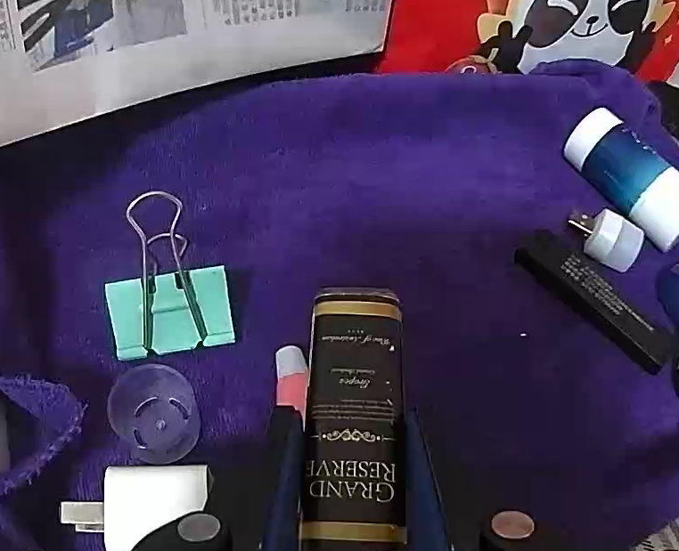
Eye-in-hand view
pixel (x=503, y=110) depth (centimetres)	25.7
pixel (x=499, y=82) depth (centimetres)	25.2
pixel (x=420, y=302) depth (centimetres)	20.5
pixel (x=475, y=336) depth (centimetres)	20.0
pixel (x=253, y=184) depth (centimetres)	22.6
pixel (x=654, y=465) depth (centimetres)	17.4
